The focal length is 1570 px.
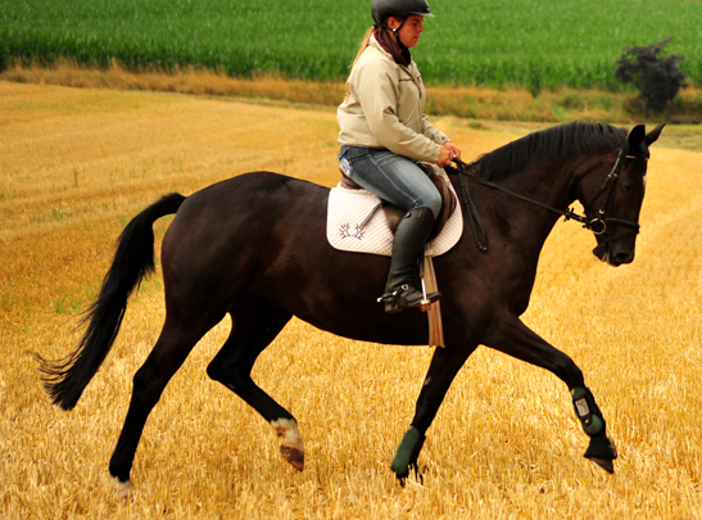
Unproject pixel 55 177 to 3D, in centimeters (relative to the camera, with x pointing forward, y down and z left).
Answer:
(2693, -141, 505)

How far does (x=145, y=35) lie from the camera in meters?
59.6

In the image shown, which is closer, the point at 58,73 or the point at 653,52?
the point at 58,73

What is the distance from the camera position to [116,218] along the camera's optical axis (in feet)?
78.3

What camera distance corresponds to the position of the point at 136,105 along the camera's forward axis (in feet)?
138

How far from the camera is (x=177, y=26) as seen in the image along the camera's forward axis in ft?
212

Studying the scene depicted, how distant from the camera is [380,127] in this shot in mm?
9035

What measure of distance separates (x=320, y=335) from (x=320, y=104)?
141ft

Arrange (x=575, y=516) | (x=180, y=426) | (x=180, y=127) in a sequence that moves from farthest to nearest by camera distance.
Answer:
(x=180, y=127)
(x=180, y=426)
(x=575, y=516)

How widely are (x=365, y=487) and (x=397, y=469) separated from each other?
0.35 metres

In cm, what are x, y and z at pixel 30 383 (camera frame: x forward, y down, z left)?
(1288, 101, 263)

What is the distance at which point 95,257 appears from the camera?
20.8m

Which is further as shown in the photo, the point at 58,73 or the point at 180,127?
the point at 58,73

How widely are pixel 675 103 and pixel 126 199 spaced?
41.3m

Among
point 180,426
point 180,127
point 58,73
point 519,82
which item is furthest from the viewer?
point 519,82

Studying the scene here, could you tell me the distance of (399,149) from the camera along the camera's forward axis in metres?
9.16

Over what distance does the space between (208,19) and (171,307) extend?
201 ft

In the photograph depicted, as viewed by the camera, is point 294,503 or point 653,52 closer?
point 294,503

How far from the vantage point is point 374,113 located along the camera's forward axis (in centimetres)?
900

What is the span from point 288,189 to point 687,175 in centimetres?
2969

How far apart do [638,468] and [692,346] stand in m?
5.17

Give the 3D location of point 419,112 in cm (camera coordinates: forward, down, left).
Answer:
(958, -90, -42)

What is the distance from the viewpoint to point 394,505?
8.56 meters
